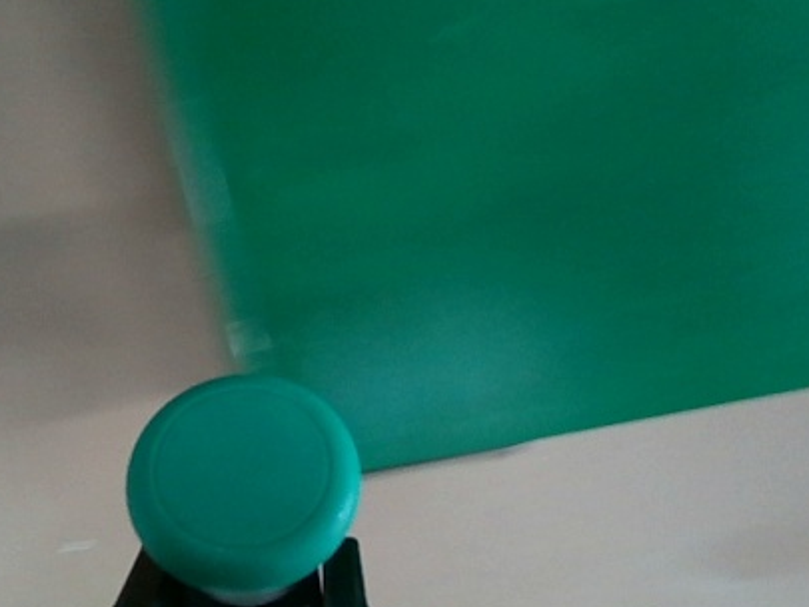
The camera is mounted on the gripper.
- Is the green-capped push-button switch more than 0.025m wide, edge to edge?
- yes
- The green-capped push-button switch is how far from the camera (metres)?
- ~0.119m
